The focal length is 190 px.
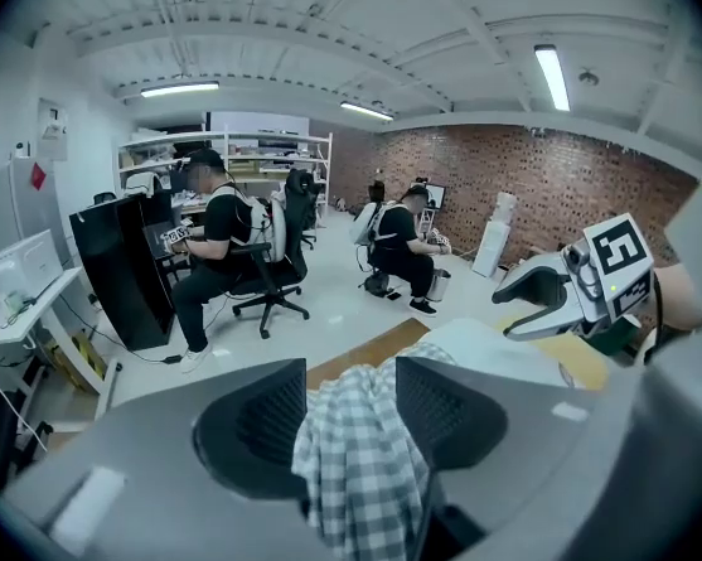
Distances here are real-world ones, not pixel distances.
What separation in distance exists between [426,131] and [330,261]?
334.1cm

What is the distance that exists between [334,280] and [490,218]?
252.8cm

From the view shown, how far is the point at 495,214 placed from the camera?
2.35 m

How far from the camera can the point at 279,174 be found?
2839 millimetres

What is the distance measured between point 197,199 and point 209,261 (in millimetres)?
1876

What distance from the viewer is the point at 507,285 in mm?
220

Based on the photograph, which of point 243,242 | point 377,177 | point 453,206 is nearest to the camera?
point 243,242

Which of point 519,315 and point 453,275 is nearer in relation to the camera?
point 519,315

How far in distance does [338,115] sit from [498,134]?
3107mm

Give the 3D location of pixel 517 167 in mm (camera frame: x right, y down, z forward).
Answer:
(2546, -1688, 2083)

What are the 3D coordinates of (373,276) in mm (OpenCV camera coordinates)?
(224, -37, 1884)

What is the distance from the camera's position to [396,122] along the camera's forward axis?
11.560 ft

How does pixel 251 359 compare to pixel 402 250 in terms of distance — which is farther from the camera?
pixel 402 250

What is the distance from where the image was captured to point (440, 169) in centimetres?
311.1

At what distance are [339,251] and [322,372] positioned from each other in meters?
2.42

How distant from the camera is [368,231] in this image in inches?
62.21

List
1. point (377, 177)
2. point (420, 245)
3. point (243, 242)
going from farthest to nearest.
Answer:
point (377, 177)
point (420, 245)
point (243, 242)

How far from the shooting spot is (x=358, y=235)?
1623mm

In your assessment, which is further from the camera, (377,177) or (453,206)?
(377,177)

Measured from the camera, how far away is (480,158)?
2485 millimetres

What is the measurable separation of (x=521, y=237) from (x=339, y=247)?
280.3cm

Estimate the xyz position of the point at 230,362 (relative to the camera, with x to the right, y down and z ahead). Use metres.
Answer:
(-0.762, 0.529, 1.062)

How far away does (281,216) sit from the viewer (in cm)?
112.9
